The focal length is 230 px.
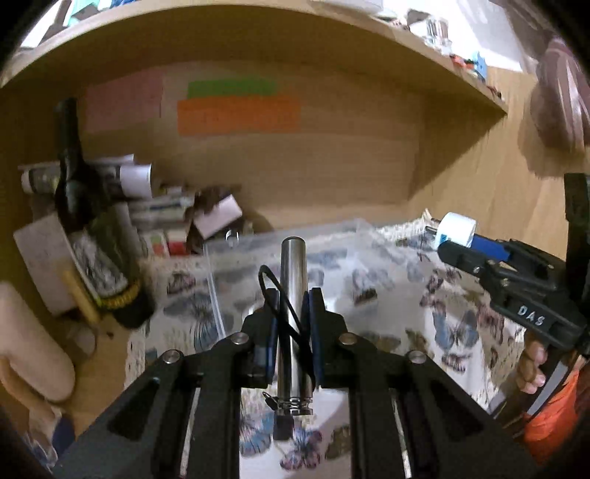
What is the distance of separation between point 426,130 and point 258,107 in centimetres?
38.5

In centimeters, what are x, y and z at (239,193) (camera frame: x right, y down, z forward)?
(-9.9, -7.9, 39.1)

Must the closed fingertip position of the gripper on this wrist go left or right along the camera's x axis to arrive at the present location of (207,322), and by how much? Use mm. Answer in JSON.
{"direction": "left", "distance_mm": 109}

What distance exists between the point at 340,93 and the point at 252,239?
301 mm

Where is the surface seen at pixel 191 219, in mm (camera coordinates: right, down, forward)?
(-150, -28, 302)

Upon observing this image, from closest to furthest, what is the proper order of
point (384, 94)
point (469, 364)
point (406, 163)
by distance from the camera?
point (469, 364)
point (384, 94)
point (406, 163)

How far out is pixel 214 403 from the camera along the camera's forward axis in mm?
46

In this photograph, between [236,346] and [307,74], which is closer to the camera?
[236,346]

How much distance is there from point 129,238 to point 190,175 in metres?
0.157

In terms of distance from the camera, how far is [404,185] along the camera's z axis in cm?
50.9

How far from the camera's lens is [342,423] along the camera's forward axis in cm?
16.6

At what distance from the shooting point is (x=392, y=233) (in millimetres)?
462

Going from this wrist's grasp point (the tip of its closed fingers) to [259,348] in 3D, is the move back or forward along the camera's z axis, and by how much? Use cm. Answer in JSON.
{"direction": "back", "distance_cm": 5.5}

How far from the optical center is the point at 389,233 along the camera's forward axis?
46.1 cm

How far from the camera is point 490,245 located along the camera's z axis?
147 mm

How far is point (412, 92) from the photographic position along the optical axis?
0.372 meters

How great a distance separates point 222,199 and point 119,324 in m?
0.244

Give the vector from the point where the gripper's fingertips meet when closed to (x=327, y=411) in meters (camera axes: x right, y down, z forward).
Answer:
(0.032, 0.140, 0.047)

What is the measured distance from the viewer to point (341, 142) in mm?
401

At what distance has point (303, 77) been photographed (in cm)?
31.0

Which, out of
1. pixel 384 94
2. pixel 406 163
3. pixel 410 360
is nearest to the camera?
pixel 410 360

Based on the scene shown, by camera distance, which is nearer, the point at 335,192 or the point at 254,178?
the point at 254,178

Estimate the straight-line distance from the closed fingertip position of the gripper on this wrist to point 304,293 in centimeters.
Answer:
1.5

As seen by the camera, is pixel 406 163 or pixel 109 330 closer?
pixel 109 330

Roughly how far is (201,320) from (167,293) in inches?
2.89

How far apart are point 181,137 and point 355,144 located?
0.319m

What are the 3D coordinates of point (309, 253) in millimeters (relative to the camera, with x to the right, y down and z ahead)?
(24, 26, 394)
